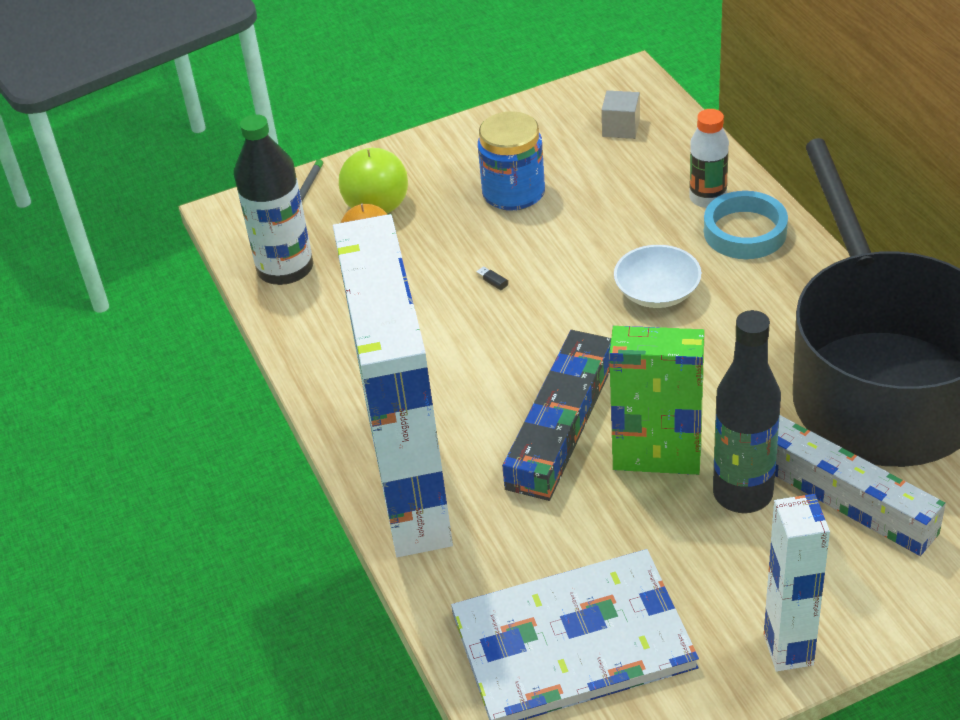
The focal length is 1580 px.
1. If you measured from the camera, would the USB stick seen at [493, 278] or point [255, 454] be closer? Return JSON.
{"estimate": "USB stick seen at [493, 278]"}
2. Give the depth of point [518, 151] relative to the camera. (in metres) A rough figure will do. Return JSON.
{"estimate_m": 1.9}
3. checking depth order, the bowl seen at [657, 275] or the box seen at [795, 581] nearer the camera? Return JSON.
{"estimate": "box"}
4. In three-dimensional space, how far apart are the USB stick seen at [493, 278] and the bowl seen at [657, 275] (metres)? A rough figure will do. Return JSON.
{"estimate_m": 0.2}
5. Is point [65, 651] further back in the scene than point [694, 291]? Return JSON.
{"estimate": true}
6. Tell which is farther away: point [113, 19] or point [281, 213]. Return JSON.
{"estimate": "point [113, 19]"}
7. If you stretched a string from point [694, 291] straight to the box seen at [795, 581], how long would it be (metres)? A rough figure will do. Return JSON.
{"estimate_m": 0.5}
